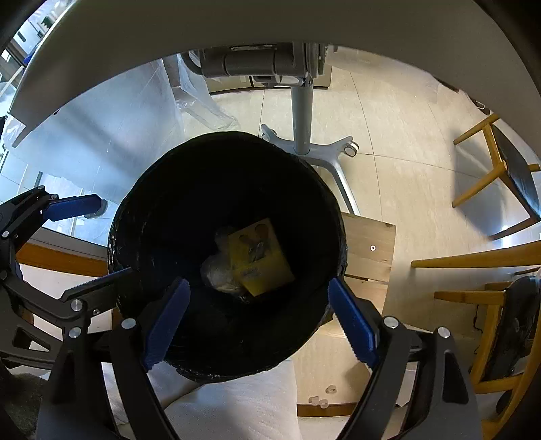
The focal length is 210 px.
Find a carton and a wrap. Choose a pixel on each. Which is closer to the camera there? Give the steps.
Carton: at (260, 261), depth ≈ 28.0 cm
Wrap: at (218, 274), depth ≈ 32.6 cm
Compare the depths: 28.0 < 32.6
Answer: carton
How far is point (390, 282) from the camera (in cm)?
72.8
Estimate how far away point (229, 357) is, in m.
0.166
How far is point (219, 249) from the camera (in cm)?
32.4
